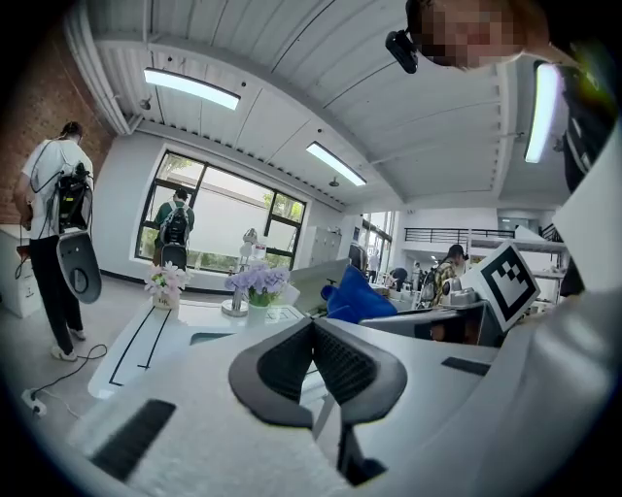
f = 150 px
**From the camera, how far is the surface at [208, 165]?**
2.45m

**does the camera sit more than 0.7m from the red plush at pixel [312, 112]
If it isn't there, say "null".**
null

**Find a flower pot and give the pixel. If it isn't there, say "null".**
[259, 295]

